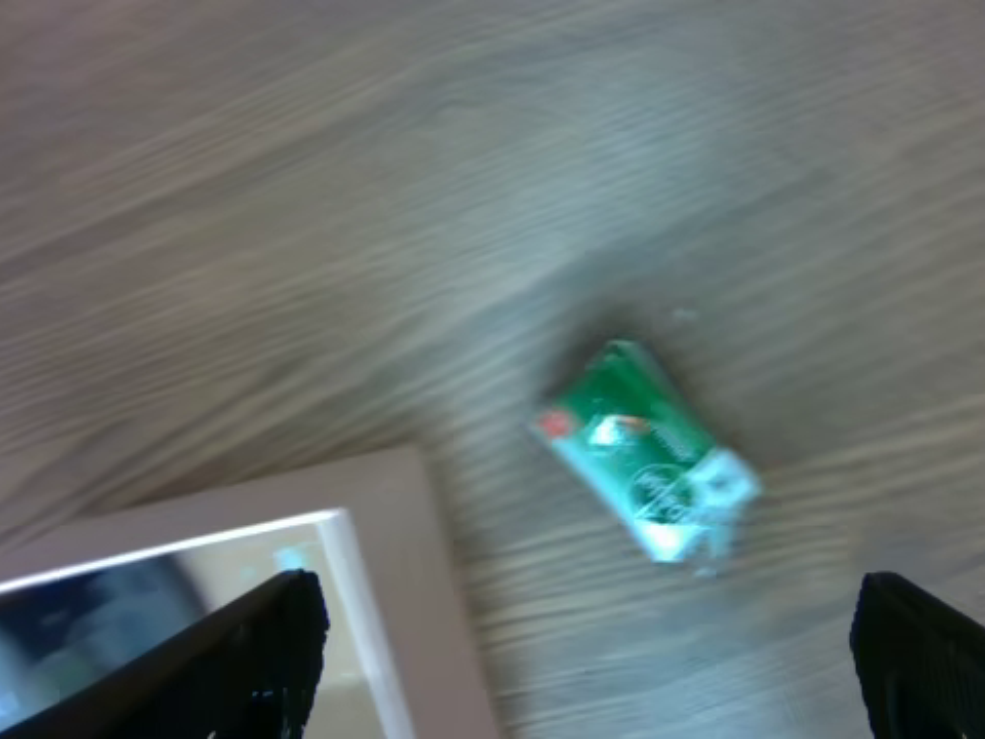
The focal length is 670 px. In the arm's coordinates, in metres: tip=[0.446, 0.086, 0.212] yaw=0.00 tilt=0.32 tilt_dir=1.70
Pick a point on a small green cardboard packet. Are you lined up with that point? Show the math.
Small green cardboard packet: pixel (618, 428)
Spot straight below the gripper: (600, 400)
Gap right in the picture ≈ 0.008 m
Gap up in the picture ≈ -0.011 m
Picture right, in the arm's axes = (cos(yaw), sin(yaw)) = (cos(0.00), sin(0.00)) = (1.000, 0.000)
Picture up, in the arm's axes = (-sin(yaw), cos(yaw)) = (0.000, 1.000)
Move = gap right × picture right + gap up × picture up = 0.008 × (1.000, 0.000) + (-0.011) × (0.000, 1.000) = (0.008, -0.011) m
New position = tip + move = (0.446, 0.086) + (0.008, -0.011) = (0.454, 0.075) m
Distance to move = √(0.008² + (-0.011)²) = 0.014 m
Lined up (within 0.02 m)? 0.014 < 0.02, so yes
